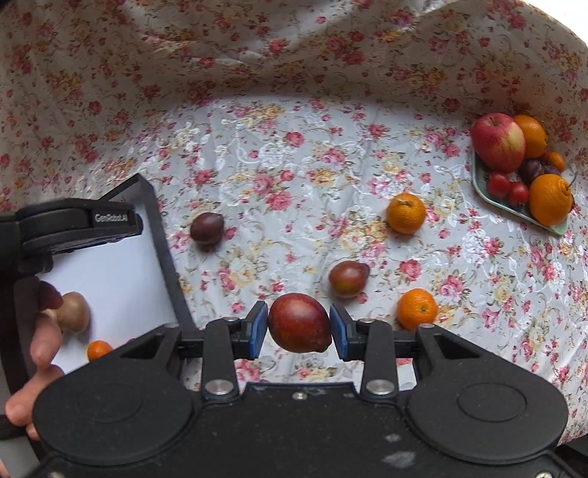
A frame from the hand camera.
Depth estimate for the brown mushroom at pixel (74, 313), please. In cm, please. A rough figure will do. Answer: approximately 24 cm
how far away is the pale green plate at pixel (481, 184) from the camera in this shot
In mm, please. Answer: approximately 293 mm
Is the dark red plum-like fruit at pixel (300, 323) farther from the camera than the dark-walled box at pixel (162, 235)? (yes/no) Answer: no
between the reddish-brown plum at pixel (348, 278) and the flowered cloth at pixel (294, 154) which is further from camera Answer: the flowered cloth
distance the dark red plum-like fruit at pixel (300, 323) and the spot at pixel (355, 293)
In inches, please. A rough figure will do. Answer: approximately 6 in
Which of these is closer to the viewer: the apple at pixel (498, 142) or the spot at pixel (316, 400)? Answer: the spot at pixel (316, 400)
